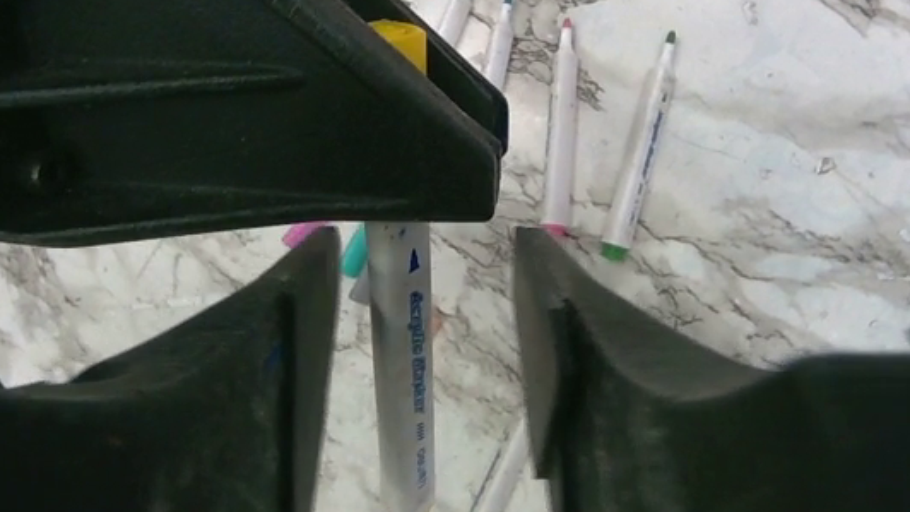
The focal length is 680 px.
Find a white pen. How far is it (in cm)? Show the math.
Pixel: (644, 142)
Opposite edges: (613, 258), (672, 31)
Apparent size = sqrt((672 - 613)^2 + (258 - 31)^2) = 235 px
Real size ≈ 11.2 cm
Distance = focal length * real size / apparent size = 680 * 11.2 / 235 = 32.4 cm
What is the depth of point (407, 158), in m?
0.105
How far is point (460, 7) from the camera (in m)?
0.364
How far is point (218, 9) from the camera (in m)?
0.098
